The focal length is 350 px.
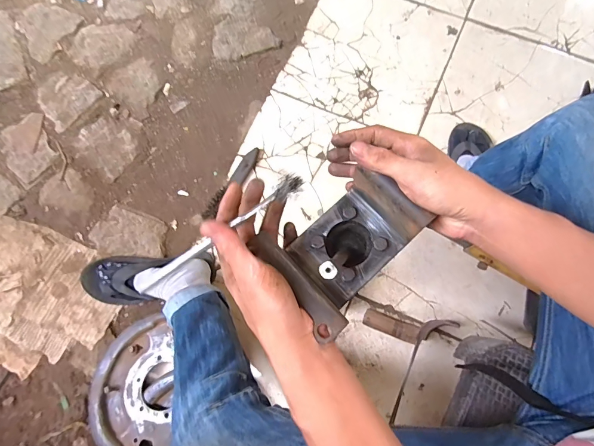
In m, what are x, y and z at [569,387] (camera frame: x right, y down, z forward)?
(0.307, 0.185, 0.364)

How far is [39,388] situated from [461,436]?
87.5 centimetres

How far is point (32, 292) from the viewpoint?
0.869 meters

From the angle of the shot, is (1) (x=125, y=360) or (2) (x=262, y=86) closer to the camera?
(1) (x=125, y=360)

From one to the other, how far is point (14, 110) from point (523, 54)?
1.368 metres

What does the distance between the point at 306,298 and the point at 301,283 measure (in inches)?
0.54

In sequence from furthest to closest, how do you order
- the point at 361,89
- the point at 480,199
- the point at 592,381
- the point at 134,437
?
the point at 361,89, the point at 134,437, the point at 592,381, the point at 480,199

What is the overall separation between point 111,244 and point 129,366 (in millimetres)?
281

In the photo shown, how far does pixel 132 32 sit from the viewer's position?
1.021 m

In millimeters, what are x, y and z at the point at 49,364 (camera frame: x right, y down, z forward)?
(-544, 314, 845)

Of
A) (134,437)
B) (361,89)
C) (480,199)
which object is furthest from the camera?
(361,89)

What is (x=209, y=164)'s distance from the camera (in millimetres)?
926

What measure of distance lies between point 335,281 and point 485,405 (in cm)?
31.8

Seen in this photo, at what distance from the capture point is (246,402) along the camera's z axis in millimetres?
492

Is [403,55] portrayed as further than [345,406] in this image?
Yes

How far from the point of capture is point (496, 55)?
89.7 centimetres

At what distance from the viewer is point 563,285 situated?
0.264 m

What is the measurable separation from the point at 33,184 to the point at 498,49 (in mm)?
1262

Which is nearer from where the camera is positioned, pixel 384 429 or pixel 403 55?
pixel 384 429

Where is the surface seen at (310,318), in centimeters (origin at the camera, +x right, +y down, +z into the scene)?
(1.2, 8.0, 29.2)

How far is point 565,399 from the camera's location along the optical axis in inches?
14.31

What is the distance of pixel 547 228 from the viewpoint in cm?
25.8

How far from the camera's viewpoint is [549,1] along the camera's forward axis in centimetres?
90.5
